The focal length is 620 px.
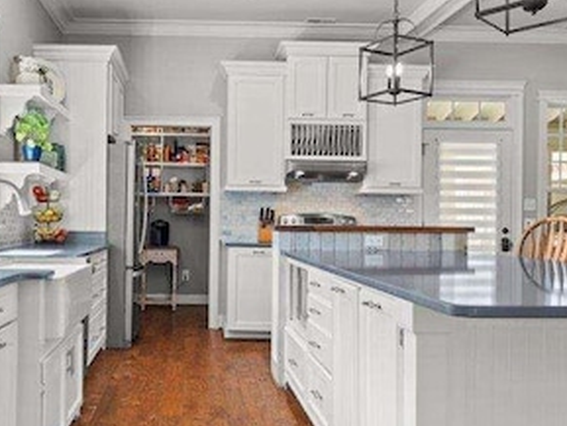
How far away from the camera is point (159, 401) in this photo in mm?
3674

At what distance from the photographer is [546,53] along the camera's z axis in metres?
7.14

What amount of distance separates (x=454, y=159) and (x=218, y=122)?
253 cm

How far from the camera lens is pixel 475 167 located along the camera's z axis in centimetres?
694

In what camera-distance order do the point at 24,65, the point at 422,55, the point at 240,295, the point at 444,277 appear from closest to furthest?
1. the point at 444,277
2. the point at 24,65
3. the point at 240,295
4. the point at 422,55

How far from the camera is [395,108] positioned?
6335 millimetres

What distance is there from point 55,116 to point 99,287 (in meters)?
1.44

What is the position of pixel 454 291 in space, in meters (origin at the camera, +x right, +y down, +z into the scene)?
(0.48, 0.23, 1.86)

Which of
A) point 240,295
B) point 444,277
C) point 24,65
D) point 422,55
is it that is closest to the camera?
point 444,277

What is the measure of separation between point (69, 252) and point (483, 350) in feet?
9.46

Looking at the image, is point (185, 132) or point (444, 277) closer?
point (444, 277)

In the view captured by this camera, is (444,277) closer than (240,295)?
Yes

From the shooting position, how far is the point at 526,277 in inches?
91.9

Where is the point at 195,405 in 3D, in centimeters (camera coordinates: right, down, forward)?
(-53, 115, 365)

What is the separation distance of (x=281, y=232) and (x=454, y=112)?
3552mm

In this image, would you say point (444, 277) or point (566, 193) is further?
point (566, 193)

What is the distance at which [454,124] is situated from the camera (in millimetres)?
6870

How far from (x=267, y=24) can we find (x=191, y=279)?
3069 mm

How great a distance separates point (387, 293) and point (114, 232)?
3.68 m

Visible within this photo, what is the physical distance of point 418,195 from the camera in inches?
267

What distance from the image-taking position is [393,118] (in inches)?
251

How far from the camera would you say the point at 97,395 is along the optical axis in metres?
3.73

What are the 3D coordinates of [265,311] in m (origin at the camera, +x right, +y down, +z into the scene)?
(-0.18, 0.90, 5.74)
